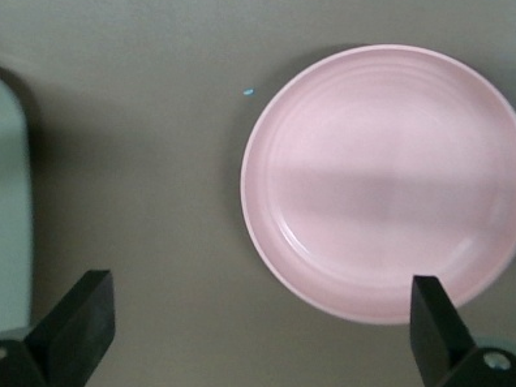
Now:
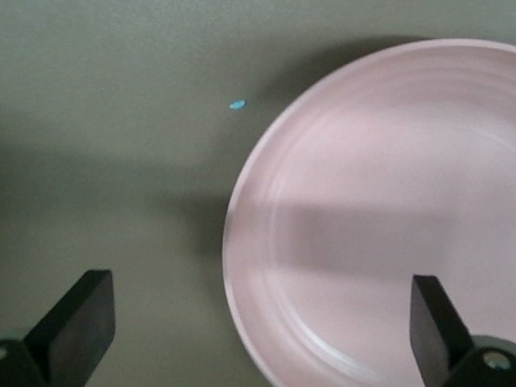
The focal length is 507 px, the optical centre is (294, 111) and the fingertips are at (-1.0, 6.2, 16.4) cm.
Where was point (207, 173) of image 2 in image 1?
[230, 139]
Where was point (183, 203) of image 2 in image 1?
[215, 160]
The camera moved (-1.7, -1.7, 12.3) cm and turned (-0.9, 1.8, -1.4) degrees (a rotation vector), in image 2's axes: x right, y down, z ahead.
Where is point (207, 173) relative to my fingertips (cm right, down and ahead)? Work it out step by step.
Match in image 1: (230, 139)
Lens distortion: small
Without the rotation = (230, 139) rotated by (0.9, -1.8, 1.4) degrees = (213, 129)
Parallax in y = 129 - 173 = -44 px
Pixels from centre = 129 - 111 = 18 px
Depth = (focal length · move down - pixels from centre · move ahead) / parallax = (507 · (-1.7) - 18 · 12.3) / (-44) = (-861.9 - 221.4) / (-44) = -1083.3 / (-44) = 24.6 cm
Right of the camera = (x - centre x) · depth / focal length = (207 - 294) · 24.6 / 507 = -4.2 cm
Down from the camera = (y - centre y) · depth / focal length = (173 - 111) · 24.6 / 507 = 3.0 cm
Offset = (right, down, depth) - fingertips = (-4.2, 3.0, 24.6) - (-1.0, 6.2, 16.4) = (-3.2, -3.2, 8.2) cm
Would the fingertips close on that exact spot? no
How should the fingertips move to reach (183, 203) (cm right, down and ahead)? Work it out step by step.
Match in image 1: (215, 160)
Lens distortion: small
Without the rotation = (215, 160) rotated by (0.9, -1.8, 1.4) degrees = (198, 150)
Parallax in y = 150 - 203 = -53 px
Pixels from centre = 150 - 111 = 39 px
Depth = (focal length · move down - pixels from centre · move ahead) / parallax = (507 · (-1.7) - 39 · 12.3) / (-53) = (-861.9 - 479.7) / (-53) = -1341.6 / (-53) = 25.3 cm
Right of the camera = (x - centre x) · depth / focal length = (183 - 294) · 25.3 / 507 = -5.5 cm
Down from the camera = (y - centre y) · depth / focal length = (203 - 111) · 25.3 / 507 = 4.6 cm
Offset = (right, down, depth) - fingertips = (-5.5, 4.6, 25.3) - (-1.0, 6.2, 16.4) = (-4.5, -1.6, 8.9) cm
Would the fingertips close on that exact spot? no
